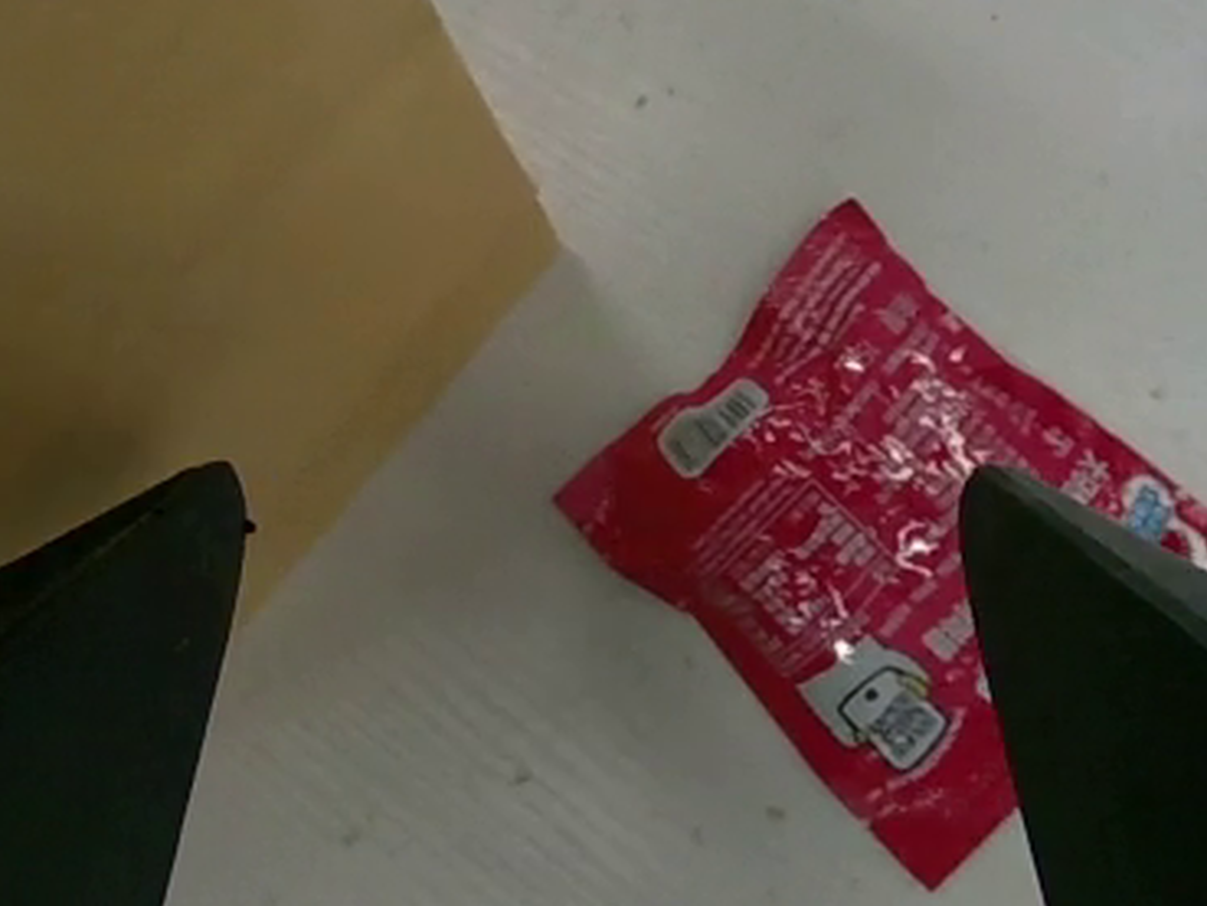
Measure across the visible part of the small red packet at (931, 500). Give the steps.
Actual size ~ 8.2 cm
Endpoints: (750, 688), (1044, 384)
Apparent size = sqrt((1044 - 750)**2 + (688 - 384)**2) = 423 px
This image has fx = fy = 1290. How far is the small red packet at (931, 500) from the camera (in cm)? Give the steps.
Depth = focal length * actual size / apparent size = 1290 * 8.2 / 423 = 25.0 cm
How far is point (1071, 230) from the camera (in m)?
0.26
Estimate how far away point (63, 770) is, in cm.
10.1
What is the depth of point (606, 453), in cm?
25.6
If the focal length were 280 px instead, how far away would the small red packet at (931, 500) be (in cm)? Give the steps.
Depth = focal length * actual size / apparent size = 280 * 8.2 / 423 = 5.4 cm
